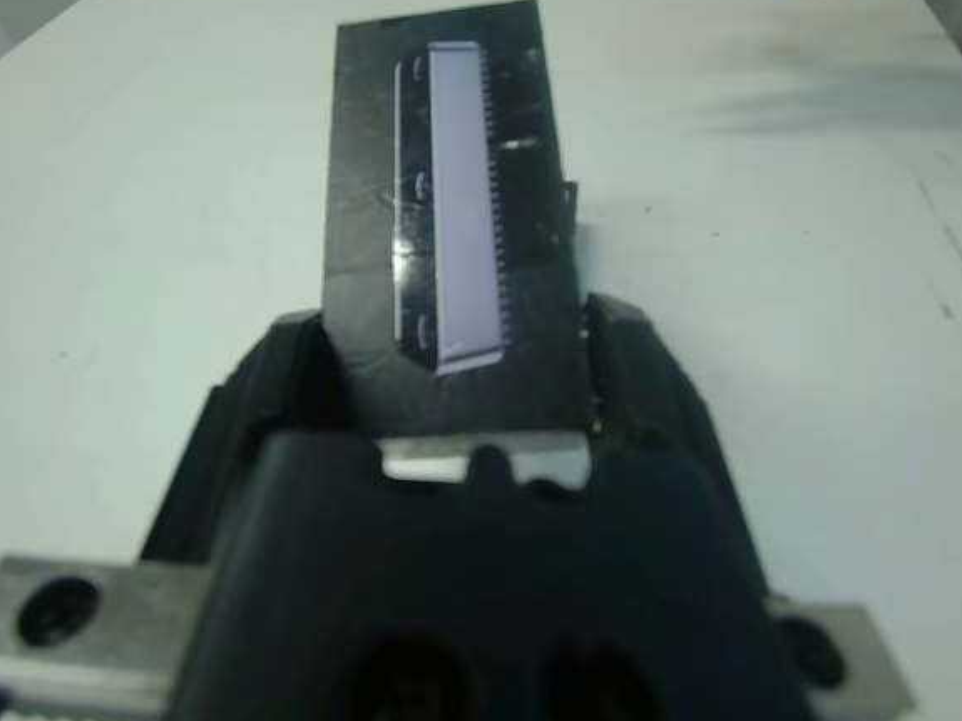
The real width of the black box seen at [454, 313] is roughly 5 centimetres.
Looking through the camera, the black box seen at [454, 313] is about 10 centimetres away.
